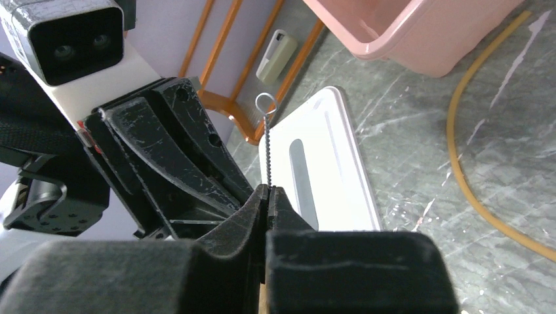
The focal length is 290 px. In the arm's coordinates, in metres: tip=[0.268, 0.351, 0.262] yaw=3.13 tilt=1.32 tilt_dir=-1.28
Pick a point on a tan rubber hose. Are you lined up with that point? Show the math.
Tan rubber hose: pixel (512, 233)
Spot straight below the gripper: (457, 218)
Offset right in the picture ≈ 0.045 m
Offset up in the picture ≈ -0.017 m
Picture right, in the arm's axes = (cos(yaw), sin(yaw)) = (cos(3.13), sin(3.13)) = (-1.000, 0.012)
Picture up, in the arm's axes = (-sin(yaw), cos(yaw)) = (-0.012, -1.000)
Move = offset right · picture right + offset up · picture up = 0.045 · (-1.000, 0.012) + (-0.017) · (-0.012, -1.000) = (-0.045, 0.018) m
Target = tip + move = (0.268, 0.351) + (-0.045, 0.018) = (0.223, 0.369) m
Distance to move = √((-0.045)² + 0.018²) = 0.048 m
Lined up (within 0.02 m)? 0.048 ≥ 0.02, so no
